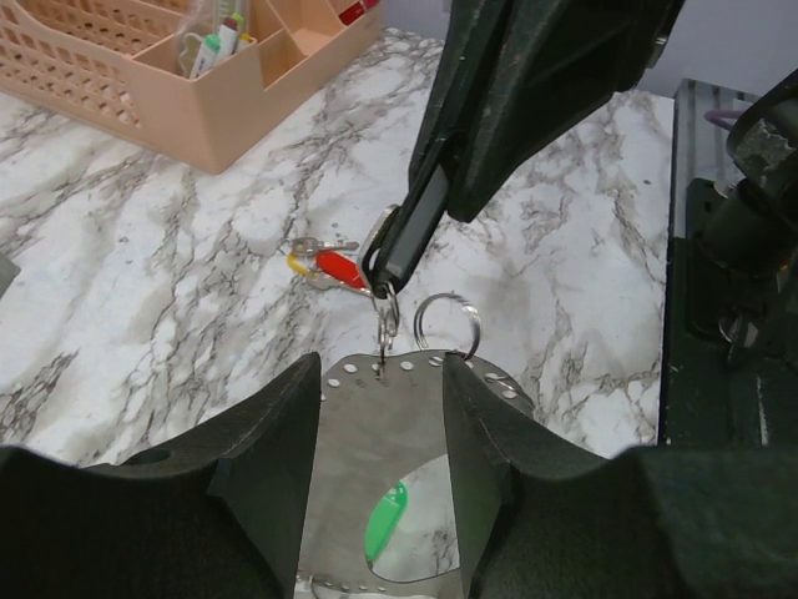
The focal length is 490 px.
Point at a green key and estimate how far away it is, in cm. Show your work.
Pixel: (384, 524)
Edge pixels: (365, 555), (403, 483)
Apparent span = √((403 − 365)² + (555 − 483)²) = 81 px
Real span ≈ 4.2 cm
Distance from the camera = focal length × real span ÷ apparent span = 490 × 4.2 ÷ 81 = 25.4 cm
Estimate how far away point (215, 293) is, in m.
0.36
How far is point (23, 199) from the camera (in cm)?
40.0
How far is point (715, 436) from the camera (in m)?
0.32
